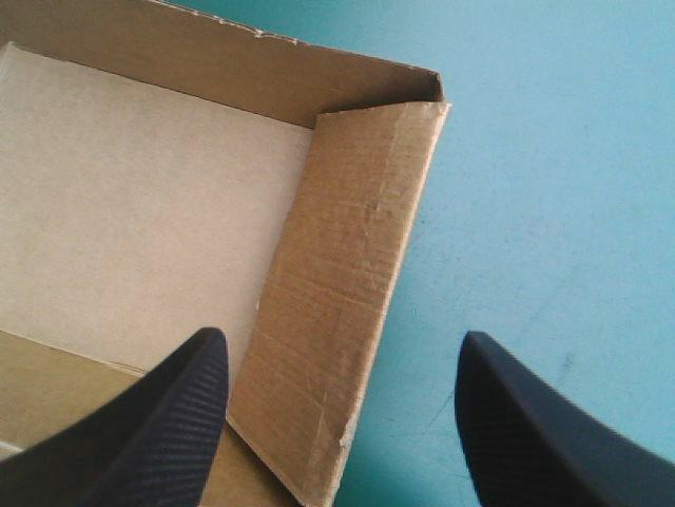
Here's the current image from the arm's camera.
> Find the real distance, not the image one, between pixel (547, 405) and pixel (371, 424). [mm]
239 mm.
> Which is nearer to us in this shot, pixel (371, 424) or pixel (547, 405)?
Pixel (547, 405).
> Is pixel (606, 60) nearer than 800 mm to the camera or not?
Yep.
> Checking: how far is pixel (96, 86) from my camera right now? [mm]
327 mm.
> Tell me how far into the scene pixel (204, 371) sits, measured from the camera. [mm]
101 mm.
